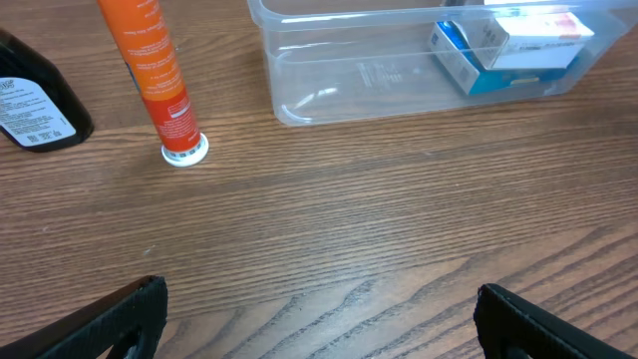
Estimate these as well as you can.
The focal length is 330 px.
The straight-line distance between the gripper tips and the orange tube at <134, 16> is 15.6 cm.
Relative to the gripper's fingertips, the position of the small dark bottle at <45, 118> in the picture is higher.
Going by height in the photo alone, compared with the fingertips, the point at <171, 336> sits lower.
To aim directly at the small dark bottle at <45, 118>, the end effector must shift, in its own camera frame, up.
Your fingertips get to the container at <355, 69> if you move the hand 2.6 cm to the right, 4.2 cm up and 17.1 cm forward.
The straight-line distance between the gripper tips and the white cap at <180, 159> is 18.1 cm.
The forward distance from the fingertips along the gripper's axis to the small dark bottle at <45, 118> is 14.8 cm.
